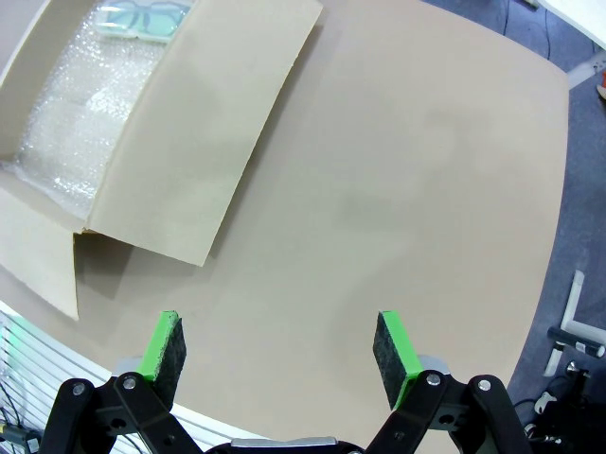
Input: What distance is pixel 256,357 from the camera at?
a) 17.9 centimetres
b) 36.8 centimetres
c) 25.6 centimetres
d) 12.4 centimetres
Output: b
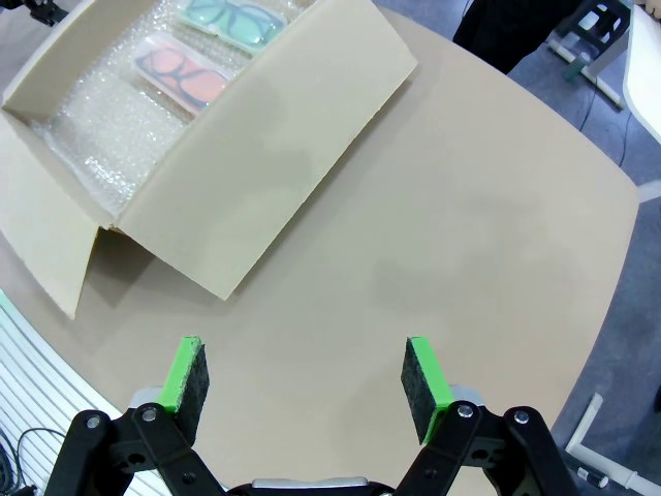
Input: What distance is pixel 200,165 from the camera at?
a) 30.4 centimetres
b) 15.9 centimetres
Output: a
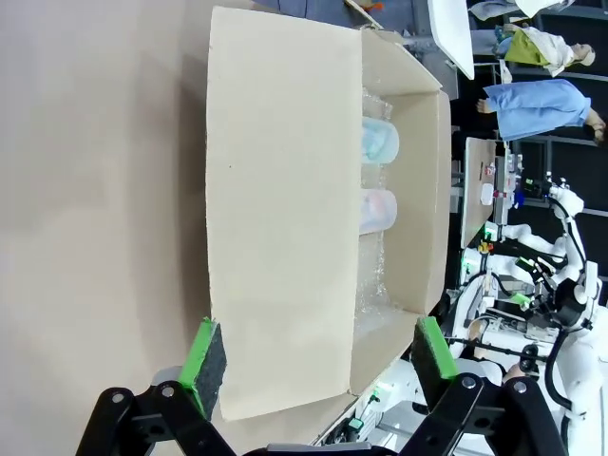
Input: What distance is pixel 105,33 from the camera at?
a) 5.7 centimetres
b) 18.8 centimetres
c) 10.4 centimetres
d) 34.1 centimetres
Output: b
